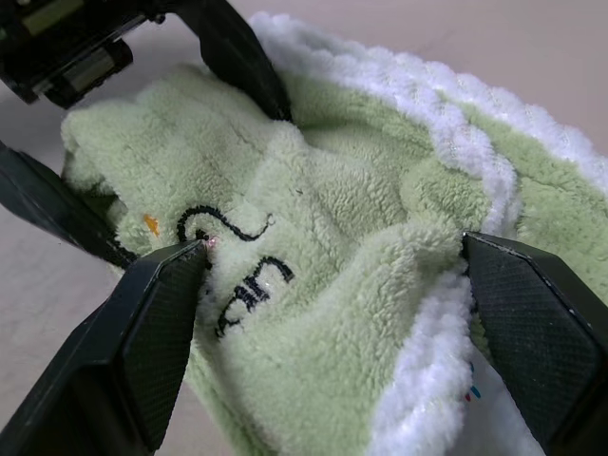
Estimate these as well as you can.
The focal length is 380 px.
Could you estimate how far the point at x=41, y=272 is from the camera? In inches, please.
about 5.7 in

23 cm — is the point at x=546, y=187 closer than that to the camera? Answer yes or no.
yes

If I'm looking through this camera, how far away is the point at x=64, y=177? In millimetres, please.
about 122 mm

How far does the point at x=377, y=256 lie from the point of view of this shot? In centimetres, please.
about 8.4 cm

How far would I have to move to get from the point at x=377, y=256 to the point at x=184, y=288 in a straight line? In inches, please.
about 1.7 in

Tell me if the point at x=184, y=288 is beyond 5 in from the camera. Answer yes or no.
no

